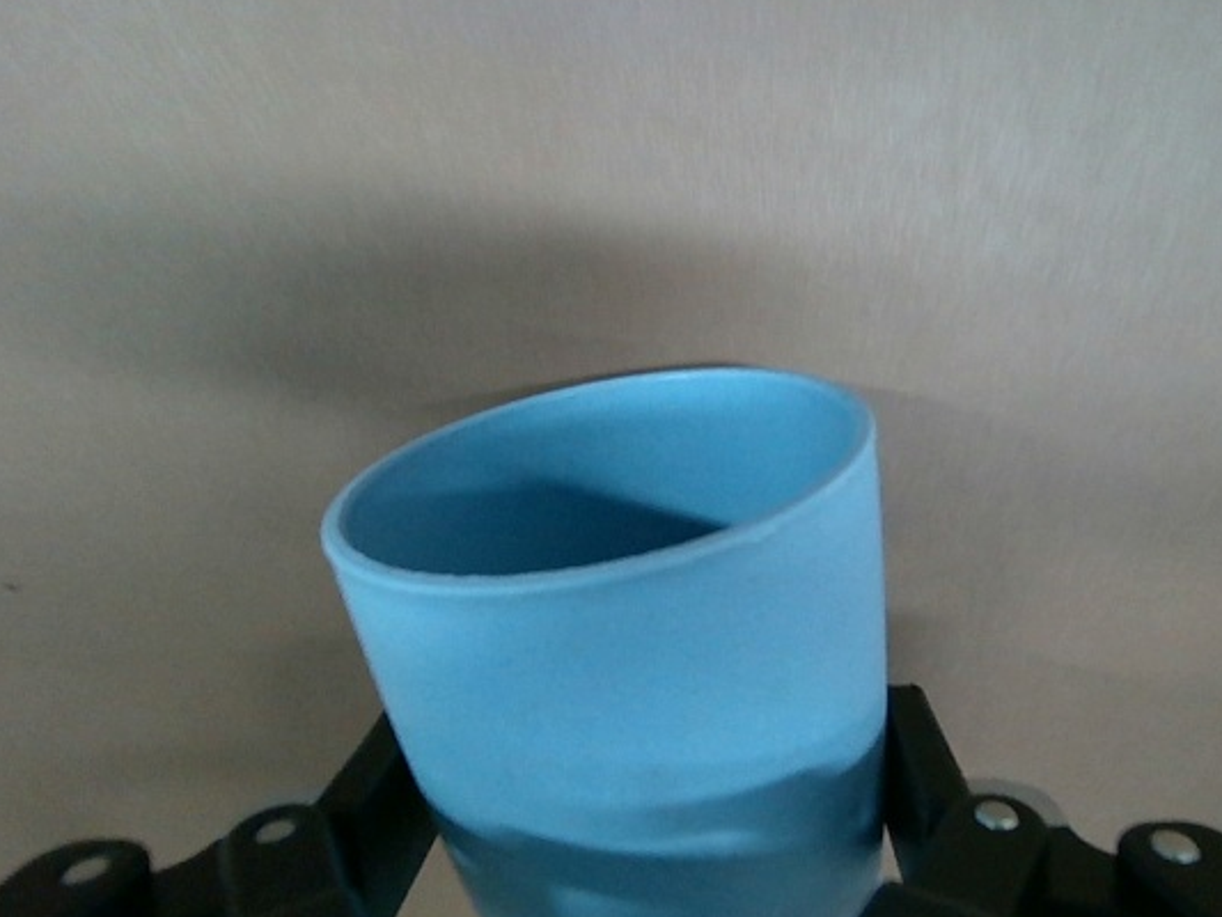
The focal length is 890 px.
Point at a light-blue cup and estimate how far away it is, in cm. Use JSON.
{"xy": [611, 583], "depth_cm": 9.9}
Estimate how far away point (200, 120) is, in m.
0.161
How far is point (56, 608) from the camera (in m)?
0.180
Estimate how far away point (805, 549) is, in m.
0.108
